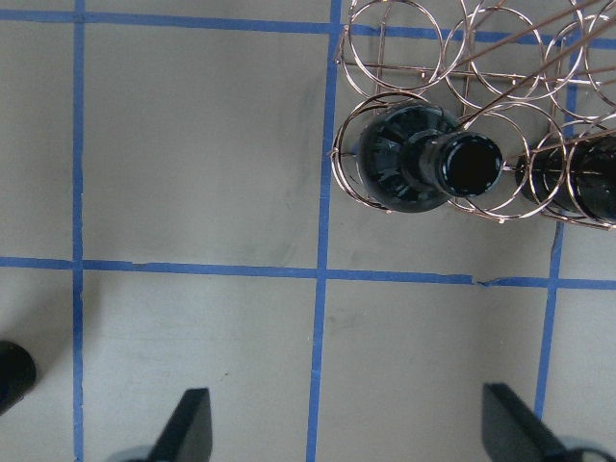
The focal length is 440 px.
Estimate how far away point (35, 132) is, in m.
0.43
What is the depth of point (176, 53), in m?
0.42
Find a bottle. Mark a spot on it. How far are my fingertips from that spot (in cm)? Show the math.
Where the fingertips would meet: pixel (343, 395), depth ≈ 16.0 cm
Bottle: pixel (418, 161), depth ≈ 22.5 cm
Forward = object depth − fingertip depth = 22.5 − 16.0 = 6.5 cm
Right of the fingertips ≈ 4.2 cm
Down from the fingertips ≈ -9.4 cm
Total distance = √(forward² + right² + down²) = √(6.5² + 4.2² + (-9.4)²) = 12.2 cm
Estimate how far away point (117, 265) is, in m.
0.44
